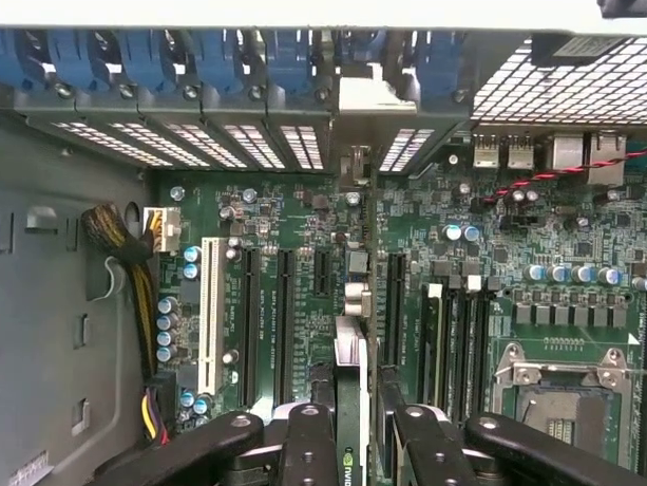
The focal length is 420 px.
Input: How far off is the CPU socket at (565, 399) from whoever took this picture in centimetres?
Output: 22.4 centimeters
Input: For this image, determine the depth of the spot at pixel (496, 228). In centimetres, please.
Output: 22.7 centimeters
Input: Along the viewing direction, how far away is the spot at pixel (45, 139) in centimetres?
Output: 15.4 centimeters
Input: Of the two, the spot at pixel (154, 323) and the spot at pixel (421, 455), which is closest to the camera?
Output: The spot at pixel (421, 455)
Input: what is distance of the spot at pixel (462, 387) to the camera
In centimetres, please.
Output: 22.5 centimeters
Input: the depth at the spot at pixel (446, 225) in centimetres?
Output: 22.9 centimeters
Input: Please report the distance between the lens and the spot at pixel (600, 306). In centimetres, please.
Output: 22.4 centimeters
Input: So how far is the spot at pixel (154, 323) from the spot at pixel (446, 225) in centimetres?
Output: 17.1 centimeters
